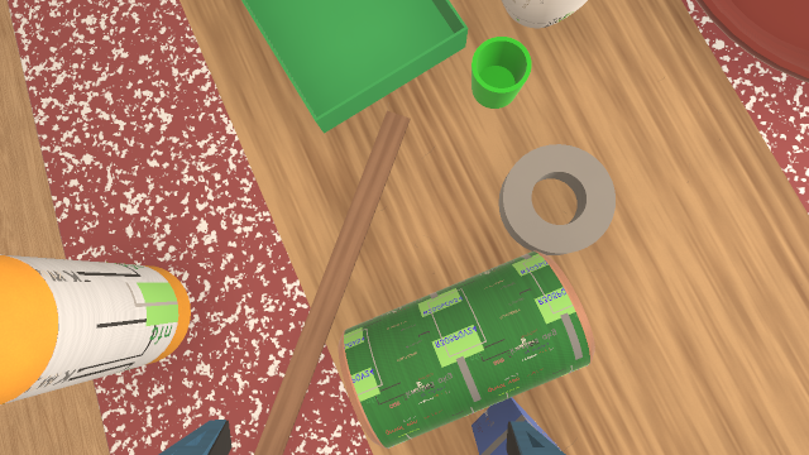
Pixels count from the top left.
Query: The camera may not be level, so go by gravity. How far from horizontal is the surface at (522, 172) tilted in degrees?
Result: 0 degrees
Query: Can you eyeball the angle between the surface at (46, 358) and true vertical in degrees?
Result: 0 degrees
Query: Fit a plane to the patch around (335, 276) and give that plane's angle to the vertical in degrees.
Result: 90 degrees
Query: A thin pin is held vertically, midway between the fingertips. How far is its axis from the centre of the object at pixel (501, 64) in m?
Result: 0.175 m
